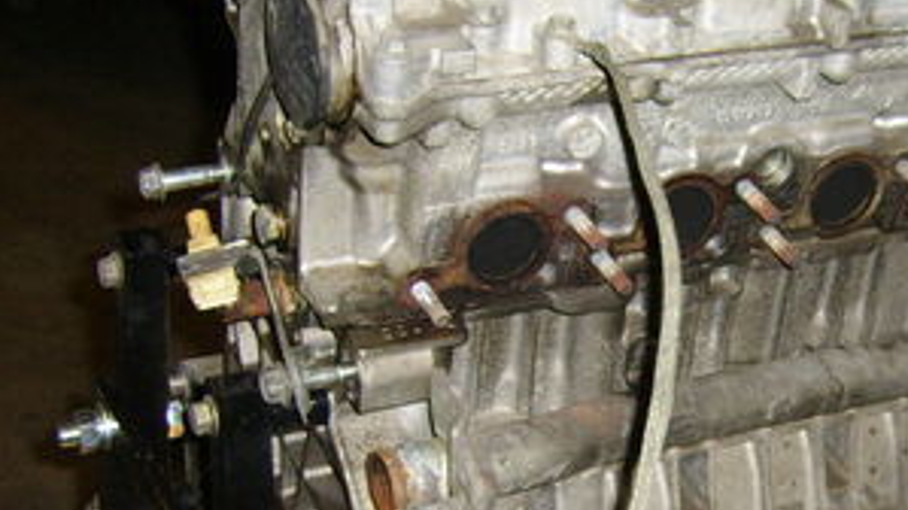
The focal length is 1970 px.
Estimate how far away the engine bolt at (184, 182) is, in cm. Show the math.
Endpoints: (135, 182), (231, 179)
Actual size: about 4.6 cm
Size in pixels = sqrt((231 - 135)^2 + (182 - 179)^2) = 96 px
Distance from the camera = focal length * actual size / size in pixels = 1970 * 4.6 / 96 = 94.4 cm
